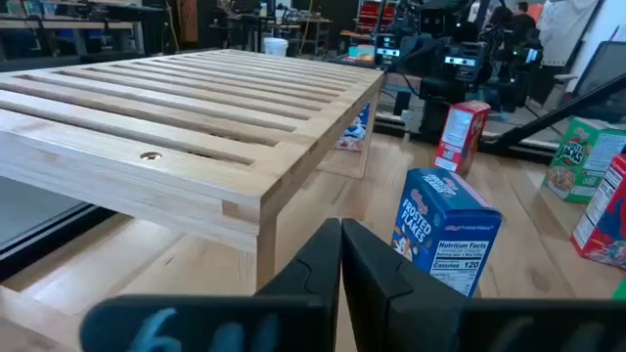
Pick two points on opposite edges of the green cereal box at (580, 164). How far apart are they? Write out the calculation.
Physical size ≈ 12.7 cm
Edges: (562, 197), (604, 122)
Size in pixels = sqrt((604 - 562)^2 + (197 - 122)^2) = 86 px
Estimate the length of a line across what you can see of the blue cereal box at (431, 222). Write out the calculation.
Physical size ≈ 7.4 cm
Edges: (399, 210), (490, 246)
Size in pixels = sqrt((490 - 399)^2 + (246 - 210)^2) = 98 px
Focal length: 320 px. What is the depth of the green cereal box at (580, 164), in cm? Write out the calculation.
Depth = focal length * physical size / size in pixels = 320 * 12.7 / 86 = 47.3 cm
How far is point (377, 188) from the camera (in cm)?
49.6
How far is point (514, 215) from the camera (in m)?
0.459
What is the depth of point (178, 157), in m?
0.141
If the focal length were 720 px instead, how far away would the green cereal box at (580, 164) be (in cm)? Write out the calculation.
Depth = focal length * physical size / size in pixels = 720 * 12.7 / 86 = 106.3 cm
